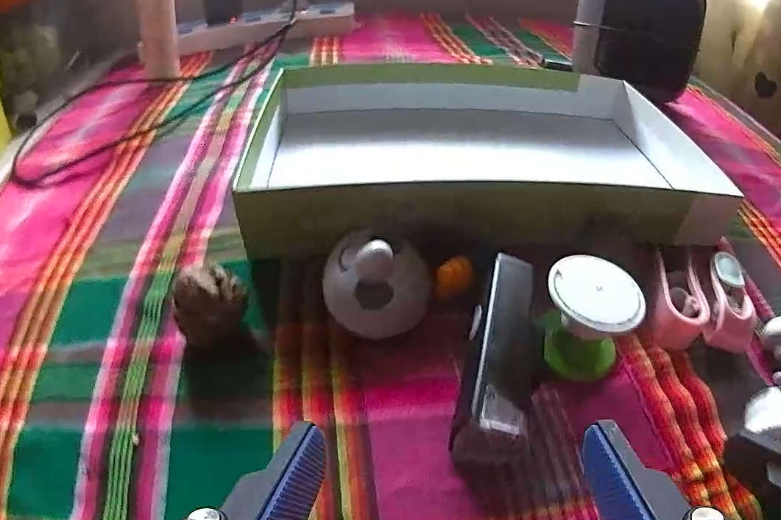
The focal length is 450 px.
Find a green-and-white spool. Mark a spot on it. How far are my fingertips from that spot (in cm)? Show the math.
Where the fingertips would meet: at (452, 427), depth ≈ 13.1 cm
Green-and-white spool: at (591, 311), depth ≈ 13.7 cm
Forward = object depth − fingertip depth = 13.7 − 13.1 = 0.6 cm
Right of the fingertips ≈ 4.3 cm
Down from the fingertips ≈ -3.4 cm
Distance = √(forward² + right² + down²) = √(0.6² + 4.3² + (-3.4)²) = 5.5 cm
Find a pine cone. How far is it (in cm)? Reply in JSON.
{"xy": [208, 296], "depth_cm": 13.5}
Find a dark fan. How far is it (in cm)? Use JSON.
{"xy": [639, 24], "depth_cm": 30.6}
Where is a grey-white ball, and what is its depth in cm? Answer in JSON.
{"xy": [377, 285], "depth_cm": 15.3}
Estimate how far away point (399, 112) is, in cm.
27.5
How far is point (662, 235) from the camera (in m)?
0.208
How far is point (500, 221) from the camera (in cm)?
18.4
